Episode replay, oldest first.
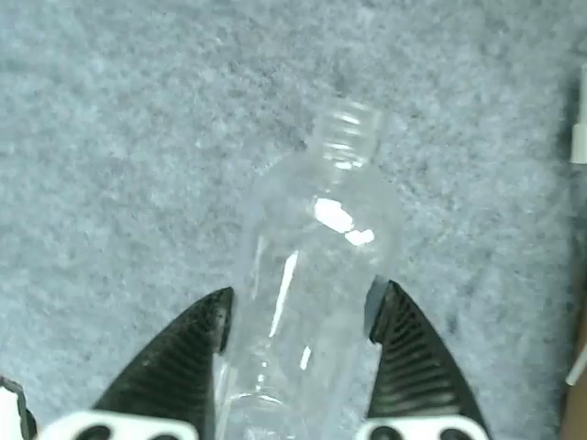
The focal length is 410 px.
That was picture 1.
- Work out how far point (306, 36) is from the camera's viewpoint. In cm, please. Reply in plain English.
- Maybe 17.8 cm.
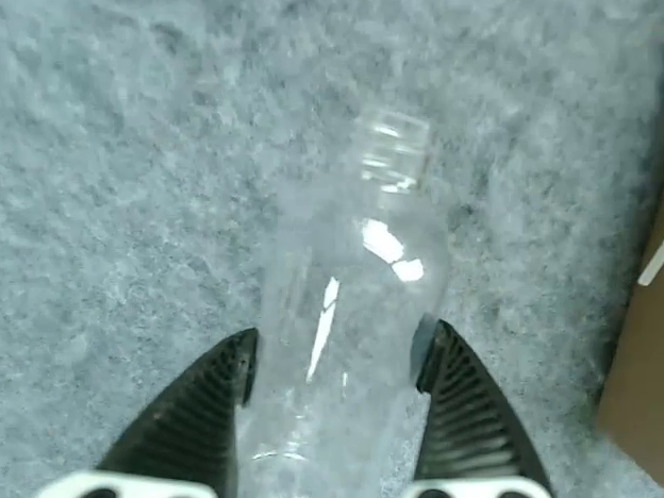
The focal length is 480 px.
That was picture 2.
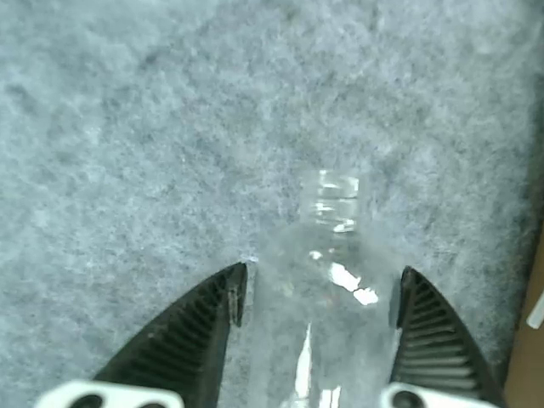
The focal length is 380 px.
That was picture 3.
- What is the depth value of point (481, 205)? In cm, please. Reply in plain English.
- Estimated at 13.4 cm.
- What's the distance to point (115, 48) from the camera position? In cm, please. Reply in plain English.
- Estimated at 11.4 cm.
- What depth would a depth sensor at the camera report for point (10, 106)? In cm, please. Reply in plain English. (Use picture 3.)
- Depth: 11.4 cm.
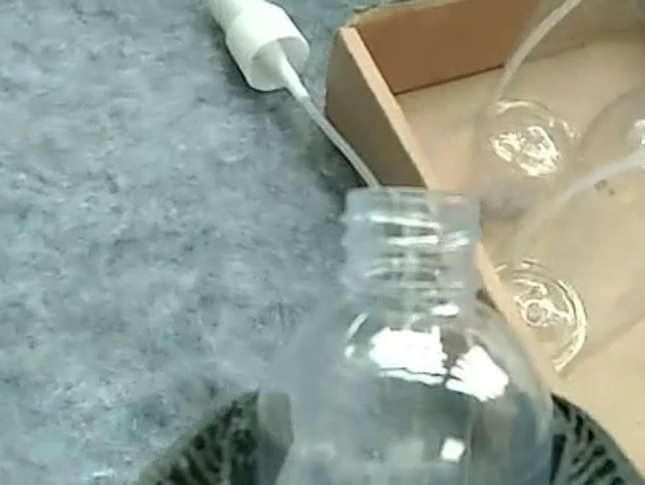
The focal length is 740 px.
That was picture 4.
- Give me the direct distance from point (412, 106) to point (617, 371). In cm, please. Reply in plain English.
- Looks like 11.3 cm.
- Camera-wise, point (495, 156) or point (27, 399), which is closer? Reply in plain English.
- It looks like point (27, 399) is nearer.
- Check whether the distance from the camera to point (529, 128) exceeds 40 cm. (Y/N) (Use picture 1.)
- N
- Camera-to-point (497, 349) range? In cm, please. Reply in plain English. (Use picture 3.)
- Point (497, 349) sits about 14.5 cm away.
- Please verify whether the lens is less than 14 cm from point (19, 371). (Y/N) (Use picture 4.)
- N
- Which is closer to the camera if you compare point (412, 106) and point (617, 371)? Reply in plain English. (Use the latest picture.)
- Point (617, 371).
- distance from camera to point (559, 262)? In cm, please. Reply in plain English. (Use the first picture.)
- Its depth is about 20.1 cm.
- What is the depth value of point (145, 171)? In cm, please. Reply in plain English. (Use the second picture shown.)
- The camera is 15.6 cm from point (145, 171).
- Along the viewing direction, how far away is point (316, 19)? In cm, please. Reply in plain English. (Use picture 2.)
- It's roughly 15.0 cm from the lens.
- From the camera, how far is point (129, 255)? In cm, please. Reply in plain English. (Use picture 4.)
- That's 22.1 cm.
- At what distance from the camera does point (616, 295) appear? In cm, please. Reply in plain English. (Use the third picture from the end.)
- It's 17.5 cm away.
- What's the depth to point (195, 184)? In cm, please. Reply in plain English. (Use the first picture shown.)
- The camera is 19.8 cm from point (195, 184).
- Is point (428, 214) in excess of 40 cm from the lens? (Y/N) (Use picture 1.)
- N
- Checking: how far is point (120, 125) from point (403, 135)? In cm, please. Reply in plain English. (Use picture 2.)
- approx 9.0 cm
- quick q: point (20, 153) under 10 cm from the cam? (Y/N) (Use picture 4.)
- N
